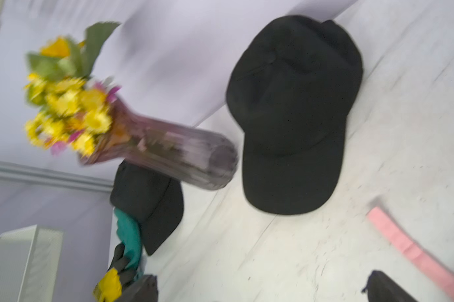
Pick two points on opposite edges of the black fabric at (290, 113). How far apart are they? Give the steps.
Real size ≈ 17.0 cm
Edge pixels: (226, 99), (344, 126)
Apparent size = √((344 − 226)² + (126 − 99)²) = 121 px
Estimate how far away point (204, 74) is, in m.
0.440
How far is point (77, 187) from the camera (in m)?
0.689
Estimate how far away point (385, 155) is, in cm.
26.4
